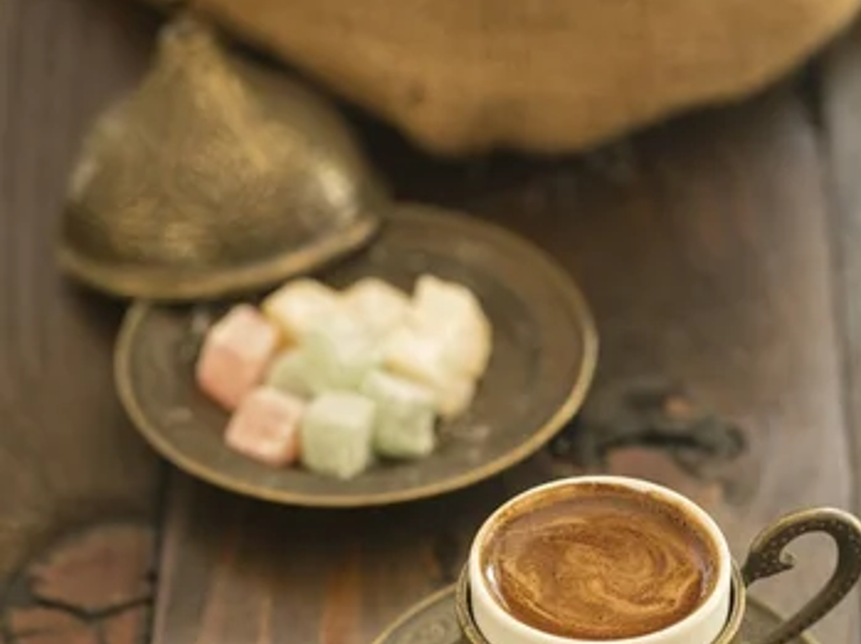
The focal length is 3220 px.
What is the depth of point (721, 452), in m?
0.860
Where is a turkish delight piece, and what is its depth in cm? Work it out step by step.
Location: (235, 356)
Edges: (215, 400), (255, 309)
Size in pixels = √((255 - 215)² + (400 - 309)²) = 99 px
Physical size ≈ 2.7 cm
Depth = focal length · physical size / size in pixels = 3220 · 2.7 / 99 = 87.8 cm
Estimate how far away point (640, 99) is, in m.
0.954
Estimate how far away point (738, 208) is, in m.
0.965
